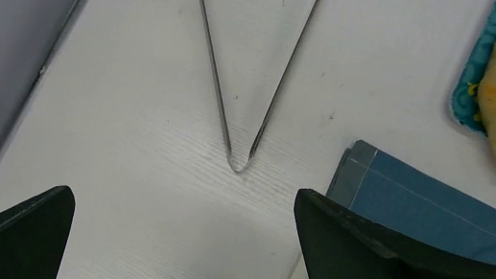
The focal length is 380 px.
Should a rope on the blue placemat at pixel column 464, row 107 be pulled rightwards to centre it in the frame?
no
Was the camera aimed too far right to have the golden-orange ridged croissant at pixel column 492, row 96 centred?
no
